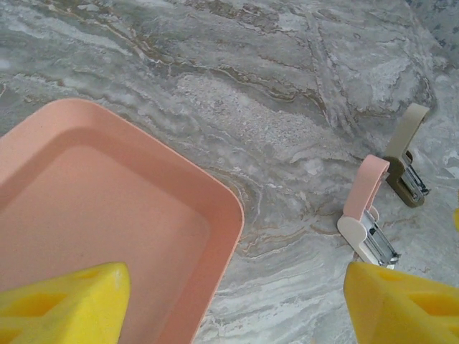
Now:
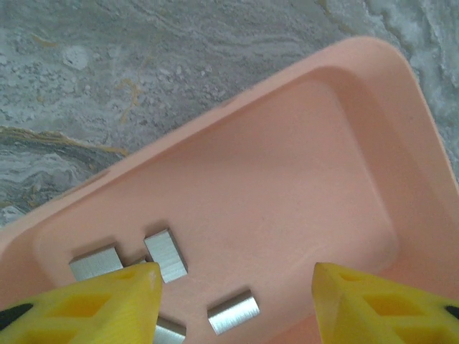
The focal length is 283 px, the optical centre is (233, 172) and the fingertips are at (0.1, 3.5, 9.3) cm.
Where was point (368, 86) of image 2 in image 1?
[100, 130]
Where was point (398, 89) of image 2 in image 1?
[109, 121]
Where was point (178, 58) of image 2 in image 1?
out of view
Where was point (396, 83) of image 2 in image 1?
[105, 118]
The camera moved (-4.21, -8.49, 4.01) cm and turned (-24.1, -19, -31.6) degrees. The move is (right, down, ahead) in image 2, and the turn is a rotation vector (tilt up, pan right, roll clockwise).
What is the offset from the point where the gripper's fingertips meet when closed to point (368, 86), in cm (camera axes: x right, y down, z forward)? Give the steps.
Match in image 1: (100, 130)
Lens distortion: small
Without the rotation = (100, 130) rotated by (24.1, 19, 31.6) degrees = (264, -44)
Disparity in y = -44 - 86 = -130 px
Pixels from centre = -44 - 172 = -216 px
Depth = (focal length * move down - pixels from centre * move ahead) / disparity = (283 * (-8.49) - (-216) * 4.01) / (-130) = (-2402.67 - (-866.16)) / (-130) = -1536.51 / (-130) = 11.8 cm
Right of the camera = (x - centre x) * depth / focal length = (368 - 233) * 11.8 / 283 = 5.6 cm
Down from the camera = (y - centre y) * depth / focal length = (86 - 172) * 11.8 / 283 = -3.6 cm
From the fingertips = (right, down, depth) - fingertips = (5.6, -3.6, 11.8) - (0.1, 3.5, 9.3) = (5.5, -7.1, 2.5) cm
Between the fingers? no
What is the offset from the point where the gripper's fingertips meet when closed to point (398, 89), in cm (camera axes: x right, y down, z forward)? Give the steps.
Match in image 1: (109, 121)
Lens distortion: small
Without the rotation = (109, 121) rotated by (24.1, 19, 31.6) degrees = (278, -51)
Disparity in y = -51 - 89 = -140 px
Pixels from centre = -51 - 172 = -223 px
Depth = (focal length * move down - pixels from centre * move ahead) / disparity = (283 * (-8.49) - (-223) * 4.01) / (-140) = (-2402.67 - (-894.23)) / (-140) = -1508.44 / (-140) = 10.8 cm
Right of the camera = (x - centre x) * depth / focal length = (398 - 233) * 10.8 / 283 = 6.3 cm
Down from the camera = (y - centre y) * depth / focal length = (89 - 172) * 10.8 / 283 = -3.2 cm
From the fingertips = (right, down, depth) - fingertips = (6.3, -3.2, 10.8) - (0.1, 3.5, 9.3) = (6.2, -6.7, 1.5) cm
Between the fingers? no
